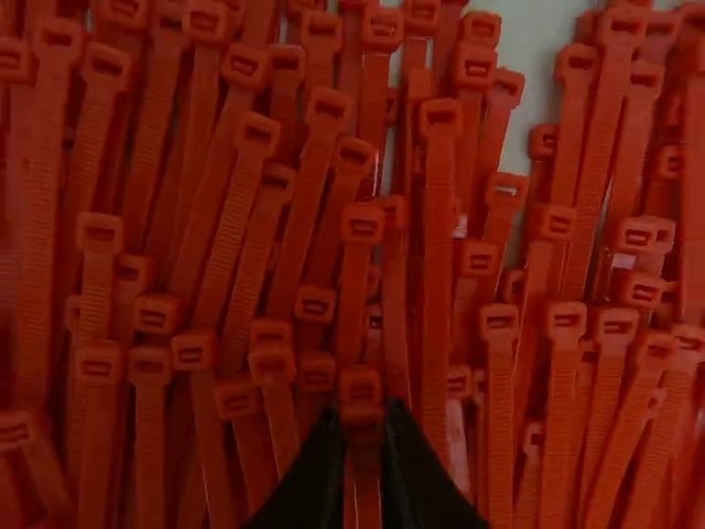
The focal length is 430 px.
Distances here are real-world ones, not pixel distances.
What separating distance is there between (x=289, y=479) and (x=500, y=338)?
6.0 cm

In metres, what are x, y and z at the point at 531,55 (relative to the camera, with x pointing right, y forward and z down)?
(0.043, 0.107, -0.054)

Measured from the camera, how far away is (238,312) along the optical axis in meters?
0.10

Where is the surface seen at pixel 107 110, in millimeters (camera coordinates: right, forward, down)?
(-54, 90, -34)

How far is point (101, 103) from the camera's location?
0.09m

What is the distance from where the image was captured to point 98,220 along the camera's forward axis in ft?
0.30

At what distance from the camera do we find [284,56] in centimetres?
9.6

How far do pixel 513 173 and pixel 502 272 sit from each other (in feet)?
0.09

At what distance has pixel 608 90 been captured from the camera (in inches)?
4.02

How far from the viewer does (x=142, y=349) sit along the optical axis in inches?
3.69

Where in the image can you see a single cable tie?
[360,389]

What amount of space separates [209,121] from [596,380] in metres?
0.11

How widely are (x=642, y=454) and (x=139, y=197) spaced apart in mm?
136

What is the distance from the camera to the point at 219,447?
9.9 centimetres

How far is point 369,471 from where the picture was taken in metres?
0.10
